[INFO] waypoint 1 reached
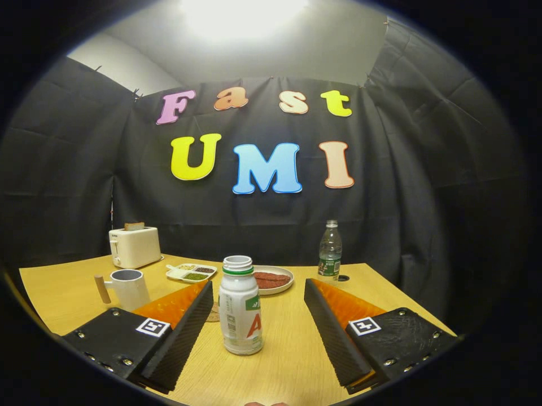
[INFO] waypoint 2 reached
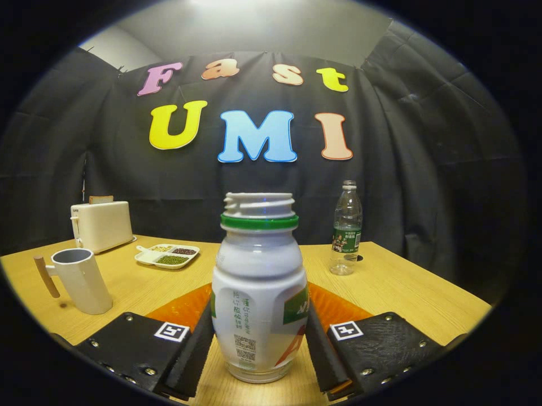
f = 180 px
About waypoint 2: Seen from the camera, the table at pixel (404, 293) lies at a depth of 232 millimetres.
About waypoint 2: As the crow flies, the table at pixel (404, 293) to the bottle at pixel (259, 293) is 328 millimetres.
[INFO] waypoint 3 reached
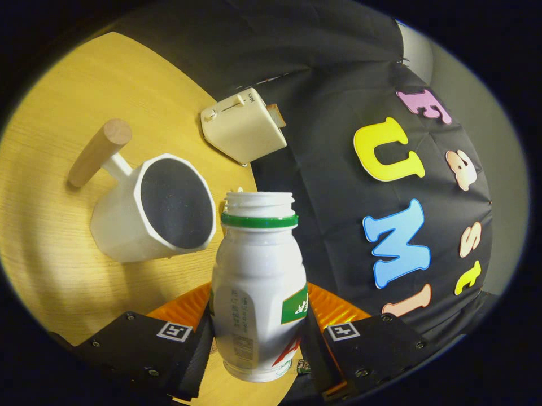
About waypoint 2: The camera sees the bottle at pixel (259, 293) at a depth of 75 millimetres.
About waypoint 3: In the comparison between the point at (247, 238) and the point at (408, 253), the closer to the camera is the point at (247, 238).
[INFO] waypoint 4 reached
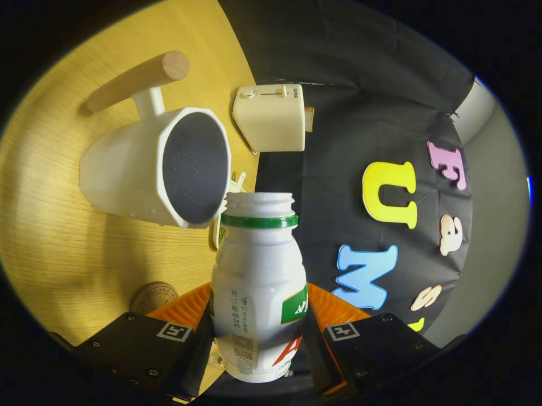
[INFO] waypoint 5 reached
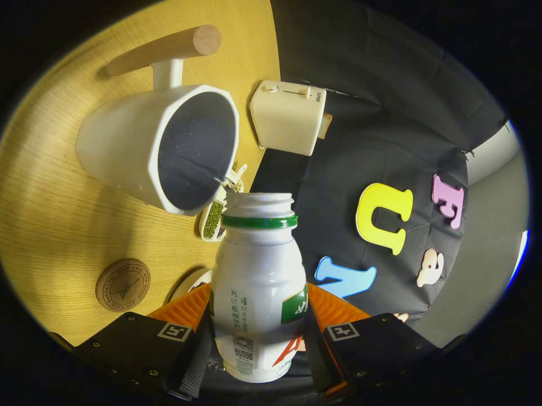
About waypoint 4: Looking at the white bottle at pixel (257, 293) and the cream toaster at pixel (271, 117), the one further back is the cream toaster.
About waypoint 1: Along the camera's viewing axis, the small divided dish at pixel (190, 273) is 539 millimetres out.
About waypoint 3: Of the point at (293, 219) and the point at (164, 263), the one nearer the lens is the point at (293, 219).
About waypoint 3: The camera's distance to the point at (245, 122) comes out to 367 millimetres.
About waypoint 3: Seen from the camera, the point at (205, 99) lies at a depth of 502 millimetres.
